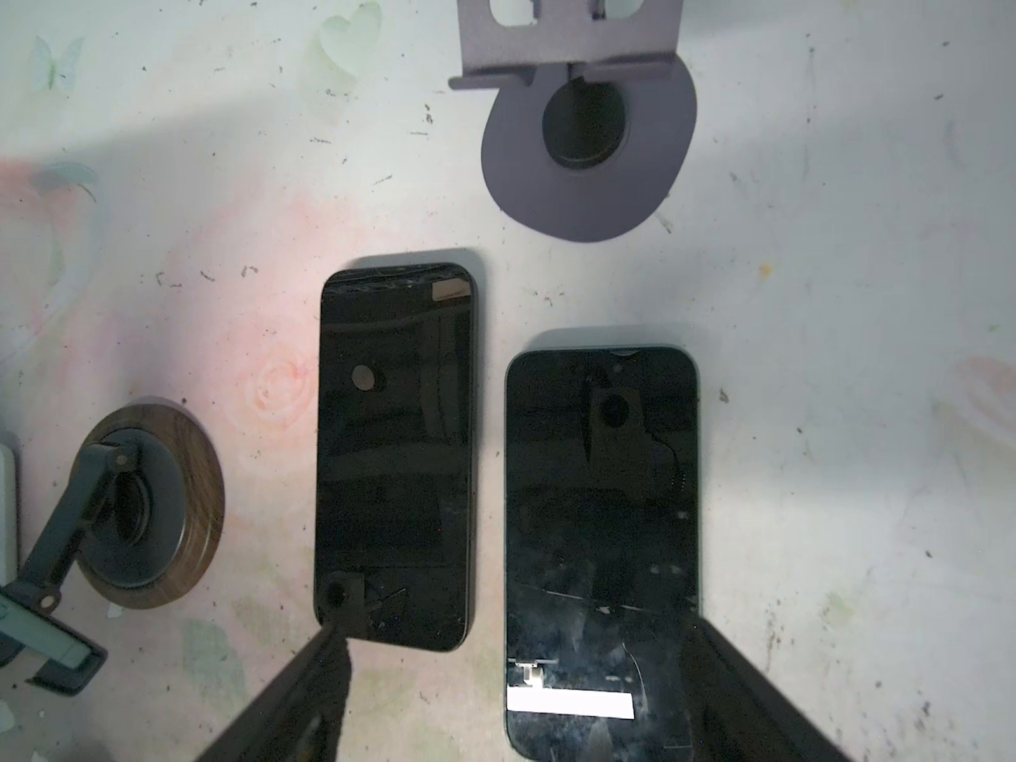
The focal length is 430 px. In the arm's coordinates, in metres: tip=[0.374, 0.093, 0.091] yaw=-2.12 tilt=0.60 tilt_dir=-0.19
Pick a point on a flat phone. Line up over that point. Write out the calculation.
Flat phone: pixel (601, 501)
Spot straight below the gripper: (550, 554)
Offset right in the image: about 0.020 m
Offset up in the image: about 0.019 m
Image right, in the arm's axes = (cos(yaw), sin(yaw)) = (cos(-2.12), sin(-2.12)) = (-0.522, -0.853)
Image up, in the arm's axes = (-sin(yaw), cos(yaw)) = (0.853, -0.522)
Move = offset right * image right + offset up * image up = 0.020 * (-0.522, -0.853) + 0.019 * (0.853, -0.522) = (0.006, -0.027) m
New position = tip + move = (0.374, 0.093) + (0.006, -0.027) = (0.380, 0.066) m
Distance to move = sqrt(0.006^2 + (-0.027)^2) = 0.028 m
Lined up to begin with (within 0.02 m)? 0.028 >= 0.02, so no
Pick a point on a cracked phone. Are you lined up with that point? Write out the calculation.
Cracked phone: pixel (394, 456)
Spot straight below the gripper: (550, 554)
Offset right in the image: about -0.065 m
Offset up in the image: about 0.034 m
Image right, in the arm's axes = (cos(yaw), sin(yaw)) = (cos(-2.12), sin(-2.12)) = (-0.522, -0.853)
Image up, in the arm's axes = (-sin(yaw), cos(yaw)) = (0.853, -0.522)
Move = offset right * image right + offset up * image up = -0.065 * (-0.522, -0.853) + 0.034 * (0.853, -0.522) = (0.063, 0.038) m
New position = tip + move = (0.374, 0.093) + (0.063, 0.038) = (0.437, 0.131) m
Distance to move = sqrt(0.063^2 + 0.038^2) = 0.074 m
Lined up (within 0.02 m)? 0.074 >= 0.02, so no
